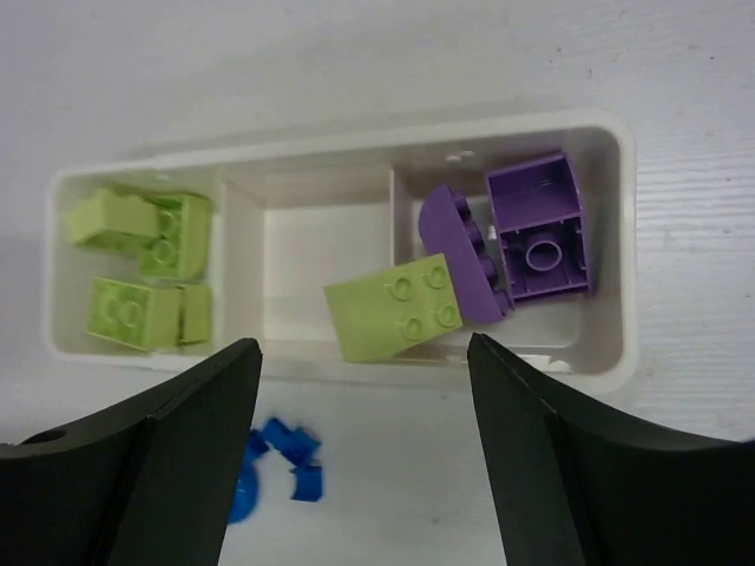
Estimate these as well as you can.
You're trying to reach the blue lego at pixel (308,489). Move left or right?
Left
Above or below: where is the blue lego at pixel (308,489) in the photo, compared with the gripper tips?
Below
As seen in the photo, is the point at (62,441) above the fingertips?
No
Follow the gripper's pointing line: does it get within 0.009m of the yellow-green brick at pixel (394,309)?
No
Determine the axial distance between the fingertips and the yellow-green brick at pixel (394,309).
0.027m
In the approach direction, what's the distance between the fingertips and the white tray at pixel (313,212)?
0.112m
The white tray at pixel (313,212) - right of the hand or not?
No
